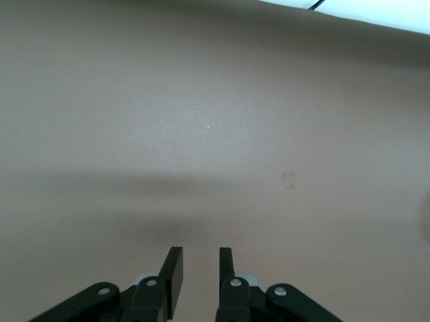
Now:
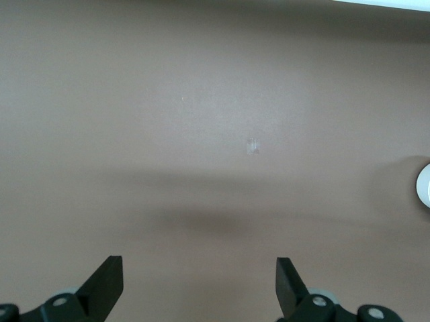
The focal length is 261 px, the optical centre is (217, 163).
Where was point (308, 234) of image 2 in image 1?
[346, 276]
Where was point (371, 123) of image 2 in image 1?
[406, 153]
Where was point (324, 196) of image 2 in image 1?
[362, 233]
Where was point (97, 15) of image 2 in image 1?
[102, 23]
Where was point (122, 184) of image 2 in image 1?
[133, 233]
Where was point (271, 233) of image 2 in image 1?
[308, 279]
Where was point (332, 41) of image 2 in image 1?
[368, 67]
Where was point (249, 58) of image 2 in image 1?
[284, 81]
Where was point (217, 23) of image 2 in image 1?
[248, 40]
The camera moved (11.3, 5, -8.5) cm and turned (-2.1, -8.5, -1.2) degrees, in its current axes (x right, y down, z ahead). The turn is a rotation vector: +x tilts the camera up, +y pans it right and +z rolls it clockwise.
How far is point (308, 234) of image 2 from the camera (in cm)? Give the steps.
Match in image 1: (346, 276)
Lens distortion: small
Corrected for the turn = (346, 276) rotated by (2.1, 8.5, 1.2) degrees = (393, 278)
Shift in x = 393 - 308 = 85 px
Pixels from centre = 393 - 217 = 176 px
Depth = (focal length * move right - pixels from centre * move ahead) / shift = (261 * 11.3 - 176 * (-8.5)) / 85 = (2949.3 - (-1496)) / 85 = 4445.3 / 85 = 52.3 cm
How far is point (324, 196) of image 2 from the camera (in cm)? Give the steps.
Match in image 1: (362, 233)
Lens distortion: small
Corrected for the turn = (362, 233) rotated by (2.1, 8.5, 1.2) degrees = (414, 233)
Shift in x = 414 - 324 = 90 px
Pixels from centre = 414 - 217 = 197 px
Depth = (focal length * move right - pixels from centre * move ahead) / shift = (261 * 11.3 - 197 * (-8.5)) / 90 = (2949.3 - (-1674.5)) / 90 = 4623.8 / 90 = 51.4 cm
